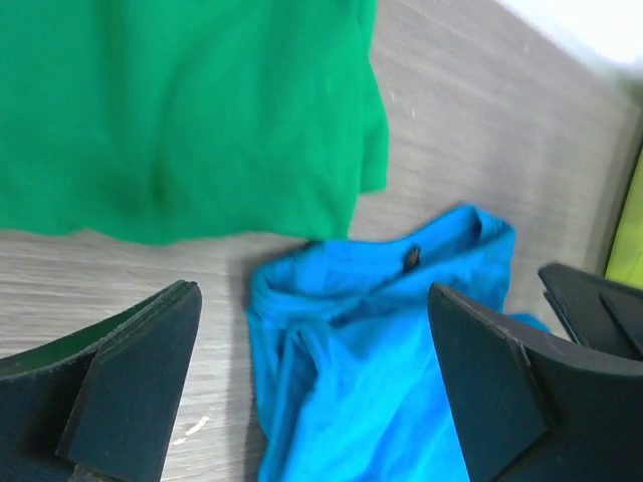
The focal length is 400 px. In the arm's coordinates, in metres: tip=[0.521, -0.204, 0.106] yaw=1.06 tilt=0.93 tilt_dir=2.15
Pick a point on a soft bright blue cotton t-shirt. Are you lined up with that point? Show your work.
Soft bright blue cotton t-shirt: pixel (354, 404)
Going straight down, the gripper lands at: (234, 264)
Offset right in the image ≈ 0.061 m
Offset up in the image ≈ -0.085 m
Image right, in the arm's axes = (cos(yaw), sin(yaw)) = (cos(1.06), sin(1.06)) = (0.489, 0.872)
Image up, in the arm's axes = (-sin(yaw), cos(yaw)) = (-0.872, 0.489)
Move = offset right × image right + offset up × image up = 0.061 × (0.489, 0.872) + (-0.085) × (-0.872, 0.489) = (0.104, 0.012) m
Goal = tip + move = (0.521, -0.204) + (0.104, 0.012) = (0.625, -0.192) m
Distance to move = √(0.104² + 0.012²) = 0.105 m
Lined up (within 0.02 m)? 0.105 ≥ 0.02, so no
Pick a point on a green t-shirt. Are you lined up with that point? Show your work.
Green t-shirt: pixel (164, 121)
Going straight down, the gripper lands at: (234, 264)
Offset right in the image ≈ -0.042 m
Offset up in the image ≈ 0.067 m
Image right, in the arm's axes = (cos(yaw), sin(yaw)) = (cos(1.06), sin(1.06)) = (0.489, 0.872)
Image up, in the arm's axes = (-sin(yaw), cos(yaw)) = (-0.872, 0.489)
Move = offset right × image right + offset up × image up = -0.042 × (0.489, 0.872) + 0.067 × (-0.872, 0.489) = (-0.079, -0.004) m
Goal = tip + move = (0.521, -0.204) + (-0.079, -0.004) = (0.442, -0.208) m
Distance to move = √((-0.079)² + (-0.004)²) = 0.079 m
Lined up (within 0.02 m)? 0.079 ≥ 0.02, so no
